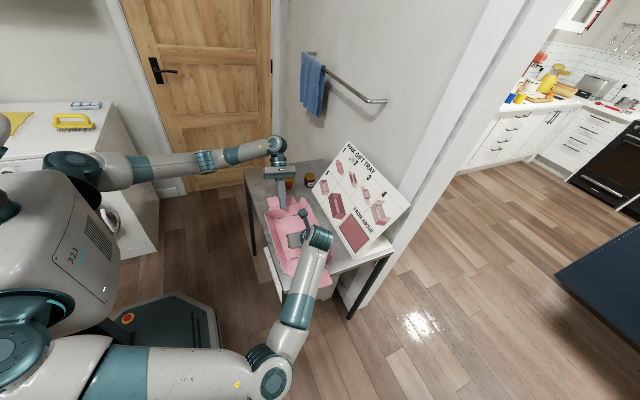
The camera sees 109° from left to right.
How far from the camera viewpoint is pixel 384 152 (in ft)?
3.00

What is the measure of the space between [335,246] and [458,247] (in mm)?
1644

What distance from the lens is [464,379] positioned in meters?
1.32

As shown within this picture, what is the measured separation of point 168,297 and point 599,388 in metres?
2.56

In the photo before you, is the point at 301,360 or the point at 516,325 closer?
the point at 301,360

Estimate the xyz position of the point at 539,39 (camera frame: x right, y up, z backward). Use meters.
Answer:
(0.494, 0.361, -0.515)

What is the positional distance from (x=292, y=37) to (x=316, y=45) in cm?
37.8

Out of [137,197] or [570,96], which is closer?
[137,197]

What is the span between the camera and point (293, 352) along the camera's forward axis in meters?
0.53

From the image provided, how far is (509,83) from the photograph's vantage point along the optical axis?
0.58 meters

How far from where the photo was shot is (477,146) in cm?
252.2

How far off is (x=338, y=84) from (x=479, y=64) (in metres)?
0.69

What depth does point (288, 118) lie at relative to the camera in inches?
73.66

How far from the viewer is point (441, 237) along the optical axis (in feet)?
6.91

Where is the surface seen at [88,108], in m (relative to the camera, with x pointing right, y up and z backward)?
(-1.282, 0.507, -1.269)

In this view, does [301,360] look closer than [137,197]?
Yes

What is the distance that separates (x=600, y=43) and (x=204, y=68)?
487.4 centimetres

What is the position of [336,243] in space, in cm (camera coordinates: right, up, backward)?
(6.7, -17.7, -93.1)

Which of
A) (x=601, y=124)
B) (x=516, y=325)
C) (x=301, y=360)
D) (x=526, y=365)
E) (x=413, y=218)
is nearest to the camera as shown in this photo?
(x=413, y=218)

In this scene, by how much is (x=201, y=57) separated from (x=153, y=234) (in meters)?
1.23

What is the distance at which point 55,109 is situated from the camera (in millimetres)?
1233

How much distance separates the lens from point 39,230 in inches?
16.09

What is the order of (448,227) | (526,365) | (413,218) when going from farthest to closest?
(448,227) > (526,365) > (413,218)
